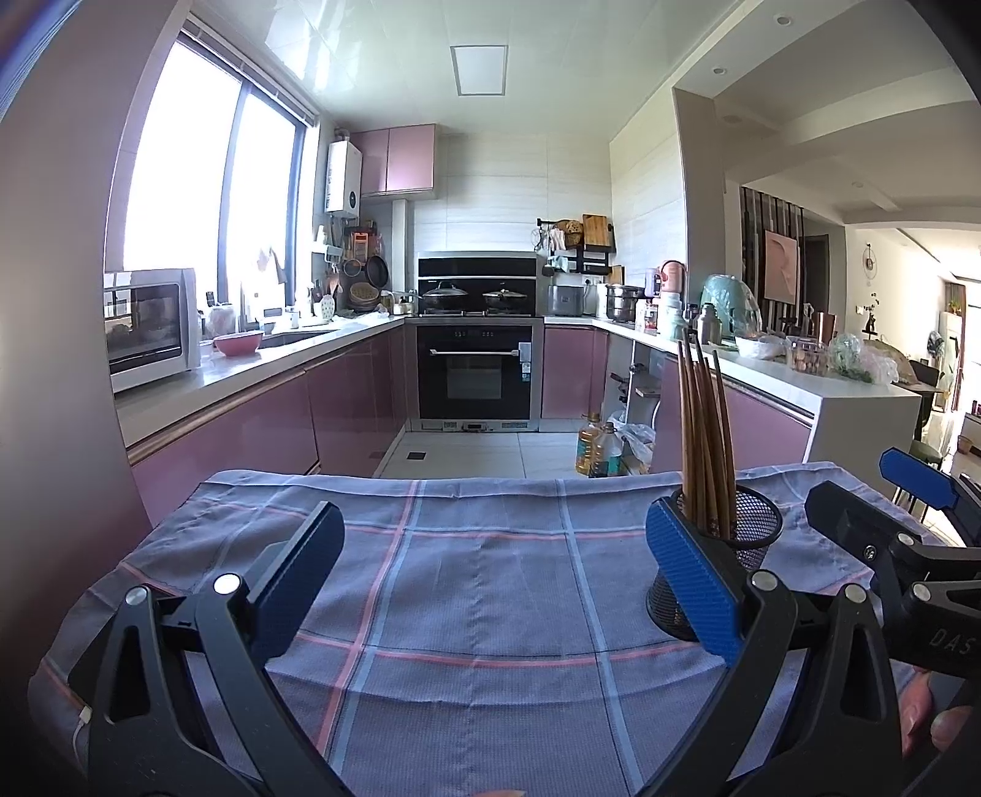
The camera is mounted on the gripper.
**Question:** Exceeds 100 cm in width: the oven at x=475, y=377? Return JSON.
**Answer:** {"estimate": false}

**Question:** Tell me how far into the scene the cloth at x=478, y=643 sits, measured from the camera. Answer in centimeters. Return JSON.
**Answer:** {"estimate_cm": 22.2}

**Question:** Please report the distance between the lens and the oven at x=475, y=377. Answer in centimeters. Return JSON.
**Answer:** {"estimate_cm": 246.5}

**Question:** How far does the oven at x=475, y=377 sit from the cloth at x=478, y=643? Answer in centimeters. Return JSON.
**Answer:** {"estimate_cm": 226.4}

